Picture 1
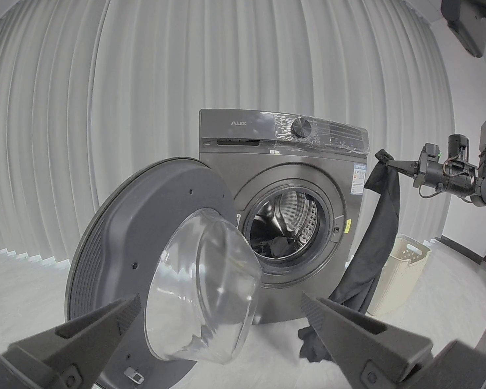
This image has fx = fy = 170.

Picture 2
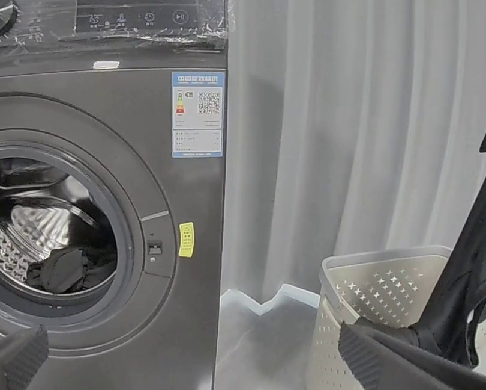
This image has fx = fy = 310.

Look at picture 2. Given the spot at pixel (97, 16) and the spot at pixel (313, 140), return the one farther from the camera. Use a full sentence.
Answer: Between the spot at pixel (313, 140) and the spot at pixel (97, 16), the one that lies farther from the camera is the spot at pixel (313, 140).
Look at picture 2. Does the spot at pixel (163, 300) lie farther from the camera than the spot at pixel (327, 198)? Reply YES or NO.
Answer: NO
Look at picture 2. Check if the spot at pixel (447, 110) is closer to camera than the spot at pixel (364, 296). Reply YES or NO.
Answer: NO
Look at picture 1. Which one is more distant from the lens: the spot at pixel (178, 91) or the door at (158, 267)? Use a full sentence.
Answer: For the spot at pixel (178, 91) versus the door at (158, 267), the deeper object is the spot at pixel (178, 91).
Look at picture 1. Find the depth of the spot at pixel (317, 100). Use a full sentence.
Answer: In camera coordinates, the spot at pixel (317, 100) has a depth of 896 mm.
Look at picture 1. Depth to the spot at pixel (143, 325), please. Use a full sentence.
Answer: The distance from the camera to the spot at pixel (143, 325) is 149 mm.
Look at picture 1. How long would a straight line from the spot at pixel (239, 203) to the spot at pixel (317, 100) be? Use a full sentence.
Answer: The distance from the spot at pixel (239, 203) to the spot at pixel (317, 100) is 815 mm.
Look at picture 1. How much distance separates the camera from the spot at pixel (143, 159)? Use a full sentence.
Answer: Relative to the camera, the spot at pixel (143, 159) sits at a depth of 786 mm.
